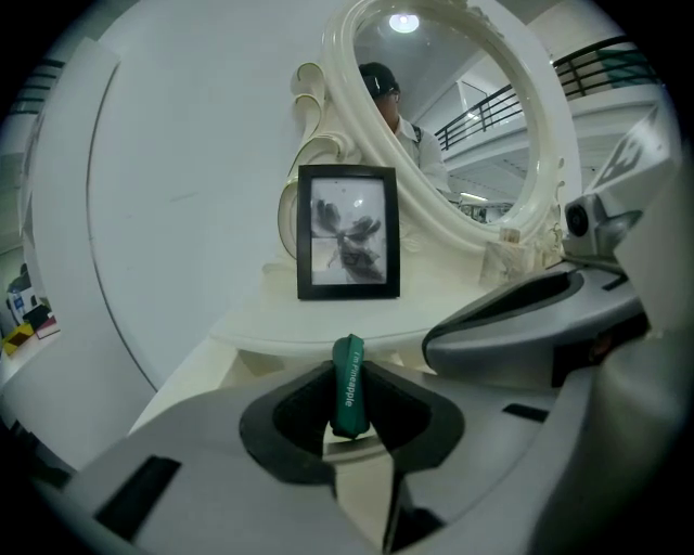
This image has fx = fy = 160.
<question>Find the depth of point (265,184). Tell me briefly.</question>
<answer>Approximately 198 mm.</answer>
<question>How far into the scene is point (402,179), counting from the camera? Tell me briefly.</question>
<answer>Somewhere near 188 mm.</answer>
<question>What's the camera's distance to the slim dark green makeup tube @ (347,385)? Tell me briefly.</question>
<answer>Estimated at 92 mm.</answer>
